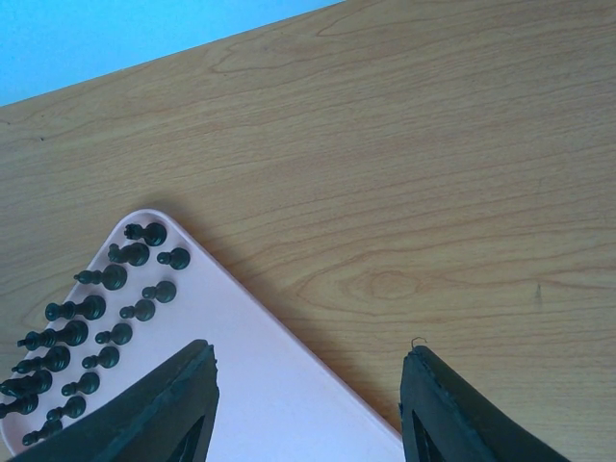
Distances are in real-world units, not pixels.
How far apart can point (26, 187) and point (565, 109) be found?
410mm

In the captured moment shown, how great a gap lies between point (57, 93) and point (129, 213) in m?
0.14

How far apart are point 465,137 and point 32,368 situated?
33.3 cm

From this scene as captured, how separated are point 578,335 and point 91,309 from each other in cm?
31.3

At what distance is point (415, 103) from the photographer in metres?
0.23

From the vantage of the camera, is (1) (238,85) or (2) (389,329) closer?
(2) (389,329)

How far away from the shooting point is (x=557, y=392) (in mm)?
195

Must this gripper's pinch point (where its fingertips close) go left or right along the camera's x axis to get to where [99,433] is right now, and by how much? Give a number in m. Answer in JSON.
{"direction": "left", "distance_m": 0.030}

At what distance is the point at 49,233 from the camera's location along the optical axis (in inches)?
12.39

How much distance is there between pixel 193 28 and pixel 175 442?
0.28 metres

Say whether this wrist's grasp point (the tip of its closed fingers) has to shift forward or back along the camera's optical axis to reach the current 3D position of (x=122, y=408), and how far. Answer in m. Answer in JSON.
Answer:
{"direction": "back", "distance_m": 0.038}

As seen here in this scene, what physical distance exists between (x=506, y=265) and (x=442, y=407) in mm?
167

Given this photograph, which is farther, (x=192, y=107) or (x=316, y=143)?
(x=192, y=107)

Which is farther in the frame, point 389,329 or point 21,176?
point 21,176

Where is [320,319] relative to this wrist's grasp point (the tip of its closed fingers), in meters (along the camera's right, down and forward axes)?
(0.007, 0.022, 0.141)

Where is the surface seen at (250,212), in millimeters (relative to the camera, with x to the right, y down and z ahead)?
(-40, -12, 259)

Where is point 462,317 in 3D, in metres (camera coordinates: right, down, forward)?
(0.087, 0.049, 0.212)

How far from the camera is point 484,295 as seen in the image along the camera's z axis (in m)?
0.21

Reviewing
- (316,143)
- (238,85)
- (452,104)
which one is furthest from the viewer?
(238,85)

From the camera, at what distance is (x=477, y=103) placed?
221 millimetres

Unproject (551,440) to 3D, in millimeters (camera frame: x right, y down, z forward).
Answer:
(126, 109, 193)

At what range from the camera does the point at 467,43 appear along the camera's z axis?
226 mm

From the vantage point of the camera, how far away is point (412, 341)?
21.9 centimetres

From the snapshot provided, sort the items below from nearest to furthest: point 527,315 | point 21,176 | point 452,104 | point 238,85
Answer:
point 527,315 → point 452,104 → point 238,85 → point 21,176

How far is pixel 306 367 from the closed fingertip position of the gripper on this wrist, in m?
0.15

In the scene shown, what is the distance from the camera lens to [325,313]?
0.24 metres

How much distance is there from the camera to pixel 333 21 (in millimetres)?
255
